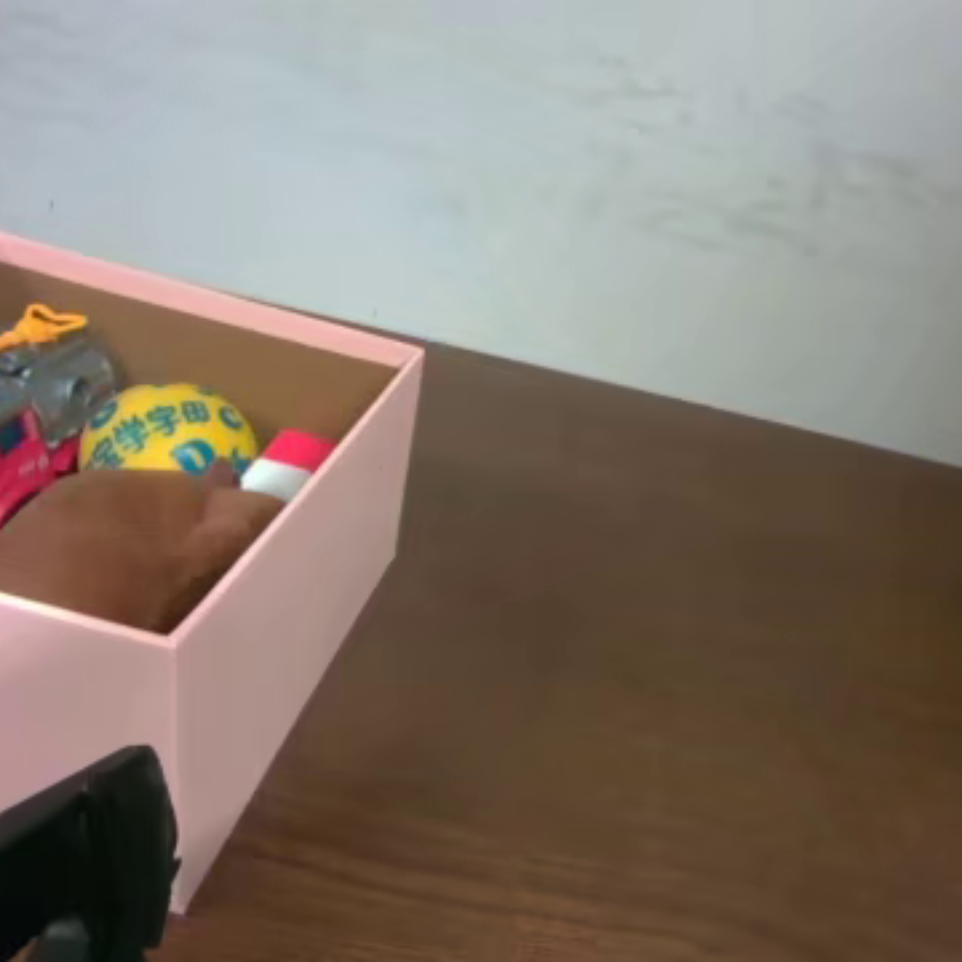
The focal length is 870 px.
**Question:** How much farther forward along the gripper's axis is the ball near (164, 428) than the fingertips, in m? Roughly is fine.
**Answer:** 0.23m

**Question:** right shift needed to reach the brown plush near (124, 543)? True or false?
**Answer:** false

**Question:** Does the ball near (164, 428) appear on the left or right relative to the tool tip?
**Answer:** left

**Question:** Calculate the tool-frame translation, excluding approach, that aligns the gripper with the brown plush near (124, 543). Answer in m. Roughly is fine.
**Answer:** left 0.14m / down 0.05m

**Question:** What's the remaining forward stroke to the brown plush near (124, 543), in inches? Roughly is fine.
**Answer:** 6in

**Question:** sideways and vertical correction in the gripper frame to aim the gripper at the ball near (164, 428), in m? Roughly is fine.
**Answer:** left 0.16m / down 0.05m

